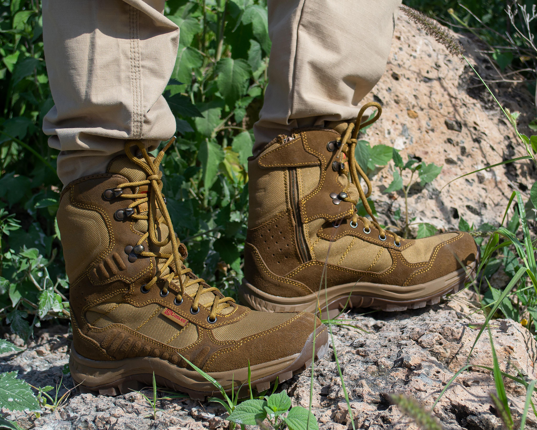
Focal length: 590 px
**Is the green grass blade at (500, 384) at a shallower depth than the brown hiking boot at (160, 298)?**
Yep.

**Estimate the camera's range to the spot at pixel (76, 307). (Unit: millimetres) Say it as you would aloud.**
Seven hundred two millimetres.

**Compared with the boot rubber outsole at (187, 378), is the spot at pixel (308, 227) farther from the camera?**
Yep.

